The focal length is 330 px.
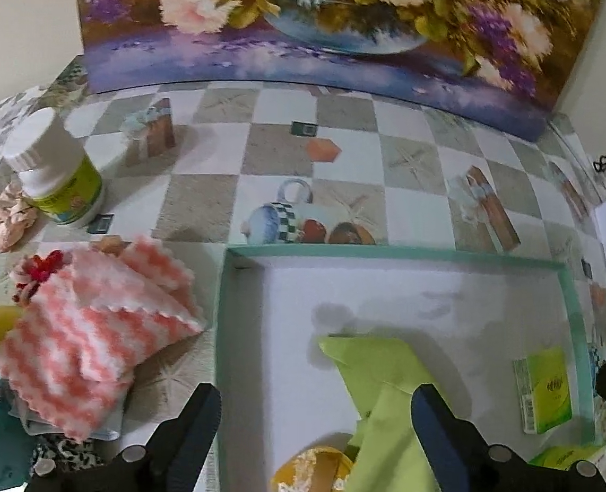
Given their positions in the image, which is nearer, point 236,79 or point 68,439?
point 68,439

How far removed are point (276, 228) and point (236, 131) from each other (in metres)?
0.116

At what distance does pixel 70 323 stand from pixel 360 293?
0.621 feet

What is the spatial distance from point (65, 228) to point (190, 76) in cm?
21.6

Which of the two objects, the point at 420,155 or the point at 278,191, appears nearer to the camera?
the point at 278,191

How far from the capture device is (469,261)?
0.224 metres

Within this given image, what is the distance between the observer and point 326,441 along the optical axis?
0.172 meters

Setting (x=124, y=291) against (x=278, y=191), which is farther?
(x=278, y=191)

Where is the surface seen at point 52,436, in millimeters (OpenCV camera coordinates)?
(-158, 106, 129)

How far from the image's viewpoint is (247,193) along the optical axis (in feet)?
0.845

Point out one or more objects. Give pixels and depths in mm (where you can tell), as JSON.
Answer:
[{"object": "green label", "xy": [74, 193], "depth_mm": 204}, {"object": "flower painting", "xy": [316, 9]}, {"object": "pink-and-white wavy cloth", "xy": [98, 322], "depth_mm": 153}, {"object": "lime green cloth", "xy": [384, 407], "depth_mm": 168}, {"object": "round yellow sachet", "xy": [310, 486], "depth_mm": 144}, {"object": "shallow green-rimmed box", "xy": [223, 343], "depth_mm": 184}]

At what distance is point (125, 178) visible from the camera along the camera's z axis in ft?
0.857

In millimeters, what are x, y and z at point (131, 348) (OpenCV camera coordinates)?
(-98, 54, 160)

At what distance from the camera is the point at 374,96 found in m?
0.340

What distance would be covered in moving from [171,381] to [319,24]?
349mm

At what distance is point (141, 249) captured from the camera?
0.198 metres

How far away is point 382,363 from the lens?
0.593ft

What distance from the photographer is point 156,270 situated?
194 mm
